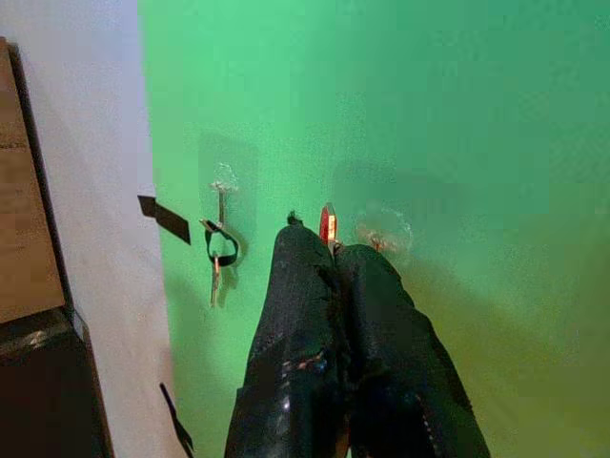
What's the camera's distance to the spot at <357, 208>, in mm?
150
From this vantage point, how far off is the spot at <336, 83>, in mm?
144
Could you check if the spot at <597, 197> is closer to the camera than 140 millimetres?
yes
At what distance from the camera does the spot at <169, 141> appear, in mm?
252
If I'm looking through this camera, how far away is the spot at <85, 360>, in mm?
658
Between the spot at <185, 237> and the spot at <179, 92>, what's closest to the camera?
spot at <179, 92>
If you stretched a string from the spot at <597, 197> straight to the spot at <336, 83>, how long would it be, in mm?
90
